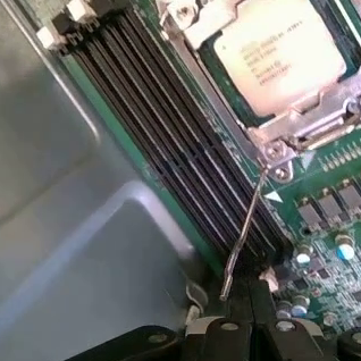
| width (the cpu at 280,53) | 4.2 centimeters |
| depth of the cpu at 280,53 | 17.7 centimeters |
